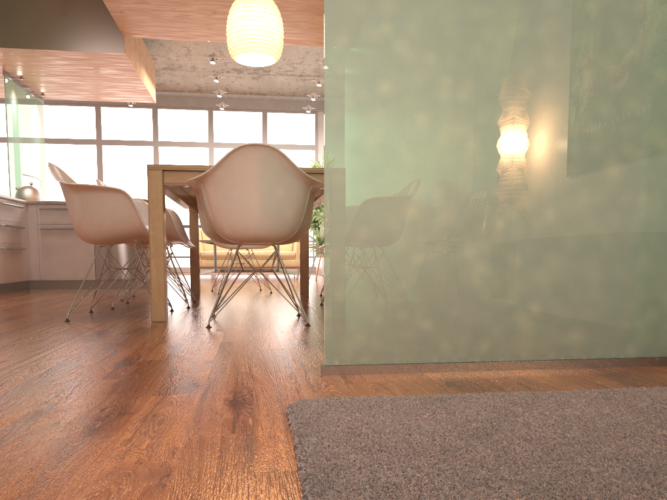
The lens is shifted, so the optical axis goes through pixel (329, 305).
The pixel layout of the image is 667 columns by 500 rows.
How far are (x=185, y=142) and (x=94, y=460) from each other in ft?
35.1

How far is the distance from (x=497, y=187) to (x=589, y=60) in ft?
1.52

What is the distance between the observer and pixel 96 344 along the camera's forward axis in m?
2.25

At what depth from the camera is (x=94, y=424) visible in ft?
3.90

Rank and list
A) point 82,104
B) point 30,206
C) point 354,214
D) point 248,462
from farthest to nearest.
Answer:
point 82,104 → point 30,206 → point 354,214 → point 248,462

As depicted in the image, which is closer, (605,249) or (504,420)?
(504,420)

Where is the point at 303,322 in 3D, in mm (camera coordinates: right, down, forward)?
(-132, 87, 2988)

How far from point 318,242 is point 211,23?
4873 mm

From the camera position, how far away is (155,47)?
844 cm

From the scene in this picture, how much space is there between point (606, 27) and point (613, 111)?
0.80 feet

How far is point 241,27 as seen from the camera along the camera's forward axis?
3971mm

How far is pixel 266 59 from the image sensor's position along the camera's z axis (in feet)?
14.3

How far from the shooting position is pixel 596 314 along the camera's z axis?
1.77 meters

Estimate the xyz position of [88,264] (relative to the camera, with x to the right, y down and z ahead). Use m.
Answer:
(-2.49, -0.43, 5.94)

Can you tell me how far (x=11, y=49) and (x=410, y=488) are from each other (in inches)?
288

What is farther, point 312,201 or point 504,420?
point 312,201

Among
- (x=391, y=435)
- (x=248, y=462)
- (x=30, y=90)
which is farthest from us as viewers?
(x=30, y=90)

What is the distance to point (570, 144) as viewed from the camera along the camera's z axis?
1716mm

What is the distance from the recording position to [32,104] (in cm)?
797

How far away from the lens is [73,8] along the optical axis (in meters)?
6.37

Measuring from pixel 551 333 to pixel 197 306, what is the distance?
106 inches

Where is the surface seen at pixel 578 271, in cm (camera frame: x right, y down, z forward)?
(76, -10, 175)

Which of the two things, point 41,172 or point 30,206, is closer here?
point 30,206
